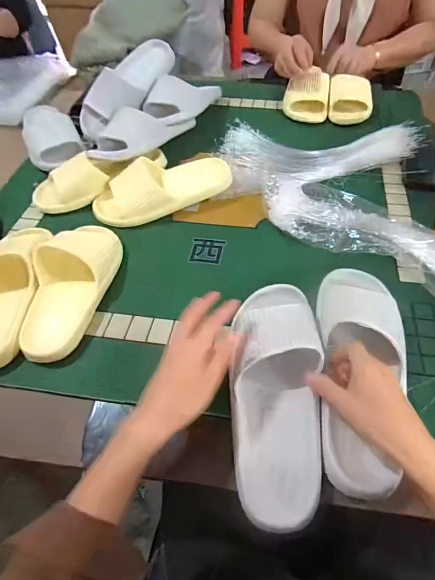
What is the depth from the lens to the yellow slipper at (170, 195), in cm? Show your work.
Edge pixels: (93, 214), (225, 161)
Physical span parallel to the image plane ≈ 25.7 cm
Span in the image = √((225 - 93)² + (214 - 161)²) = 142 px
Focal length ≈ 340 px
Distance from the camera = focal length × physical span / span in the image = 340 × 25.7 / 142 = 61.5 cm
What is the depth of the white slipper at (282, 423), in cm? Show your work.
Edge pixels: (278, 283), (275, 533)
Physical span parallel to the image plane ≈ 29.0 cm
Span in the image = √((278 - 275)² + (533 - 283)²) = 250 px
Distance from the camera = focal length × physical span / span in the image = 340 × 29.0 / 250 = 39.4 cm
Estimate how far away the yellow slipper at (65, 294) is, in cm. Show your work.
Edge pixels: (100, 225), (28, 360)
Physical span parallel to the image plane ≈ 22.1 cm
Span in the image = √((100 - 28)² + (360 - 225)²) = 153 px
Distance from the camera = focal length × physical span / span in the image = 340 × 22.1 / 153 = 49.1 cm
